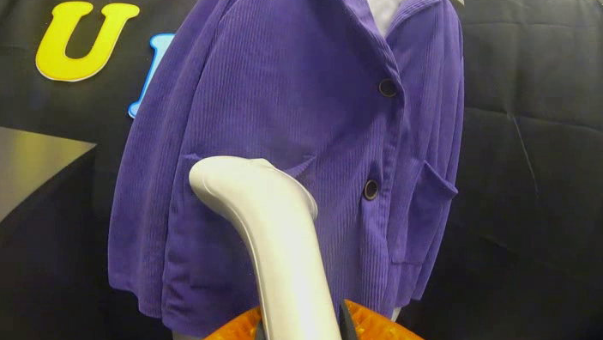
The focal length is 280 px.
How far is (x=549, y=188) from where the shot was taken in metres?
0.505

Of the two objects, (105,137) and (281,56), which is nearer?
(281,56)

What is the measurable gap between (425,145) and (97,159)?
79.5 centimetres

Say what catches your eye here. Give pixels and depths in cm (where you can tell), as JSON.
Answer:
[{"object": "purple corduroy jacket", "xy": [302, 113], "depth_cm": 26.2}, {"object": "white garment steamer", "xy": [288, 267]}]

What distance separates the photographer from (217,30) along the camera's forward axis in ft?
0.742

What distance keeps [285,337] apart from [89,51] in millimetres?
896

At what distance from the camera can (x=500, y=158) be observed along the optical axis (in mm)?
657

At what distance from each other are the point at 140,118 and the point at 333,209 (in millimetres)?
219

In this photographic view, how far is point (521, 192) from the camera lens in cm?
58.2

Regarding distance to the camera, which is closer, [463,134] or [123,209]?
[123,209]

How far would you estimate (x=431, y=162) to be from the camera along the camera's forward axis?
32.8 cm

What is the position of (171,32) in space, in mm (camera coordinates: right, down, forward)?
(-382, -470, 674)

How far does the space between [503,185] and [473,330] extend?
50.4 cm

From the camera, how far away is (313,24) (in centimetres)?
24.7

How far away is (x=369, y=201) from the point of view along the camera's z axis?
28.3cm

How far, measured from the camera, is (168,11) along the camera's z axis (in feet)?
2.128

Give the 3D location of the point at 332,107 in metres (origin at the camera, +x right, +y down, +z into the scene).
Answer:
(0.030, -0.071, 0.272)

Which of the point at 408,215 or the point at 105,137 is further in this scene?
the point at 105,137
